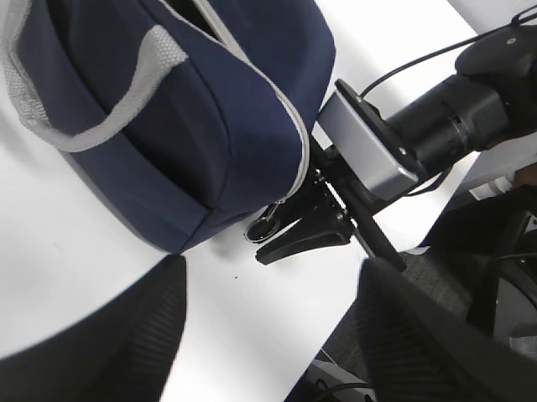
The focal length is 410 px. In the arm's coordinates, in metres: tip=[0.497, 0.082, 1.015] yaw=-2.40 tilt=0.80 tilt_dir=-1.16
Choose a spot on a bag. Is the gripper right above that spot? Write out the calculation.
Bag: pixel (211, 126)
Going straight down, the gripper lands at: (178, 331)
Error right in the picture ≈ -0.014 m, ignoring height (the point only appears right of the landing spot because of the viewpoint)
Error up in the picture ≈ 0.083 m
Picture right, in the arm's axes = (cos(yaw), sin(yaw)) = (cos(-2.40), sin(-2.40)) = (-0.737, -0.675)
Picture up, in the arm's axes = (-sin(yaw), cos(yaw)) = (0.675, -0.737)
Move = error right × picture right + error up × picture up = -0.014 × (-0.737, -0.675) + 0.083 × (0.675, -0.737) = (0.066, -0.052) m
Target = tip + move = (0.497, 0.082) + (0.066, -0.052) = (0.563, 0.030) m
Distance to move = √(0.066² + (-0.052)²) = 0.084 m
Lined up (within 0.02 m)? 0.084 ≥ 0.02, so no
